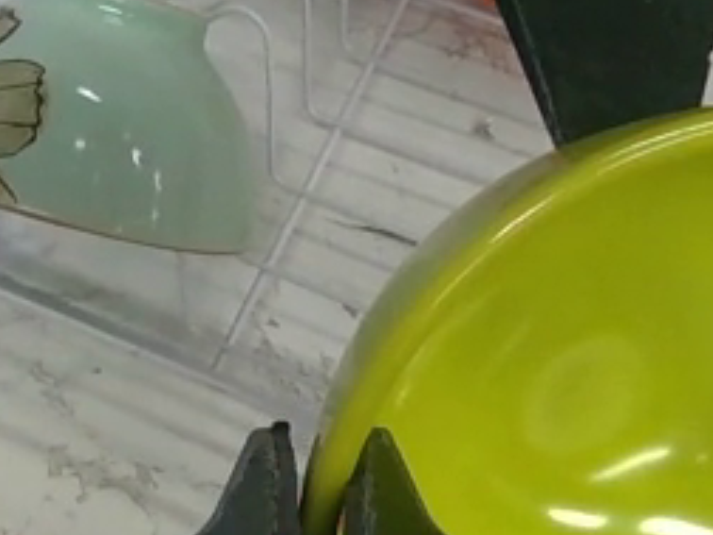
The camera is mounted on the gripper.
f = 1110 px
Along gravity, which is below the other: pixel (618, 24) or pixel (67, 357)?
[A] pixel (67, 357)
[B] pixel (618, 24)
[A] pixel (67, 357)
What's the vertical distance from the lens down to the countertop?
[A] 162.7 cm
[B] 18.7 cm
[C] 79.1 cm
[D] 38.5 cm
[D] 38.5 cm
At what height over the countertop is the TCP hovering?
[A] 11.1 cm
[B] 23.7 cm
[B] 23.7 cm
